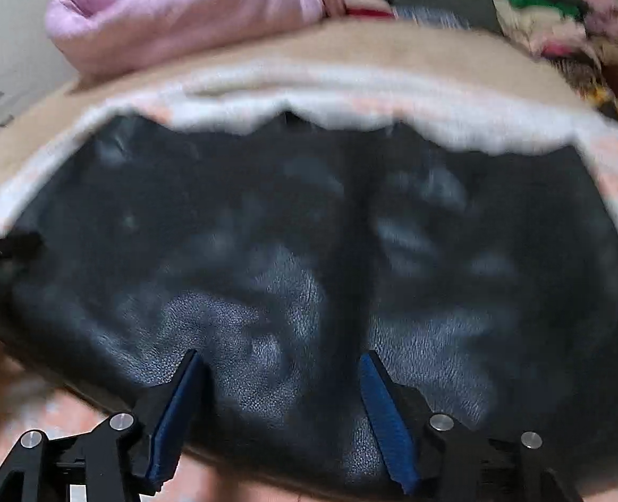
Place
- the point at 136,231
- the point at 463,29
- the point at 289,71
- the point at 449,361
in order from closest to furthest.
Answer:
the point at 449,361 → the point at 136,231 → the point at 289,71 → the point at 463,29

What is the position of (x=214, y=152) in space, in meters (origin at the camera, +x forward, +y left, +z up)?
(0.224, 0.068, 0.073)

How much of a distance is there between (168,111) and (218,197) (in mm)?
303

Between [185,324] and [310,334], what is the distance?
5.4 cm

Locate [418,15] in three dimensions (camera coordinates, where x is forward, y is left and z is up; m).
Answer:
(1.286, -0.588, 1.217)

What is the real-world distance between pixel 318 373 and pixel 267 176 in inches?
4.93

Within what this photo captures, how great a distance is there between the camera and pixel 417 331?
0.126 meters

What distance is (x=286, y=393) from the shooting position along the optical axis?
0.110 meters

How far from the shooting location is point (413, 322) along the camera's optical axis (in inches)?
5.09

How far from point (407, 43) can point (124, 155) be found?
0.886 metres

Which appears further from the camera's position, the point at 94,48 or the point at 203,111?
the point at 94,48

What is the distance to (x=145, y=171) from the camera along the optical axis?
21.2 cm

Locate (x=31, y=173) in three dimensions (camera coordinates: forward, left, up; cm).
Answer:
(35.1, 41.6, 13.1)

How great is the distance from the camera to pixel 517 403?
0.099 meters

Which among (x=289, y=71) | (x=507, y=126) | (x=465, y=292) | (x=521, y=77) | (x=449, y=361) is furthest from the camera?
(x=521, y=77)

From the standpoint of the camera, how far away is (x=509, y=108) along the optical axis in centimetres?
42.7

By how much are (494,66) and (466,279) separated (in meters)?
0.844

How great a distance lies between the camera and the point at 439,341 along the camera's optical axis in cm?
12.1

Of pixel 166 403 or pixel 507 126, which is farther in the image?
pixel 507 126

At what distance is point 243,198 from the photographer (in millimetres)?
183

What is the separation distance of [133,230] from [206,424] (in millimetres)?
123

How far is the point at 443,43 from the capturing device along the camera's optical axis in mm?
836

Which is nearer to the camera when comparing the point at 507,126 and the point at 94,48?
the point at 507,126
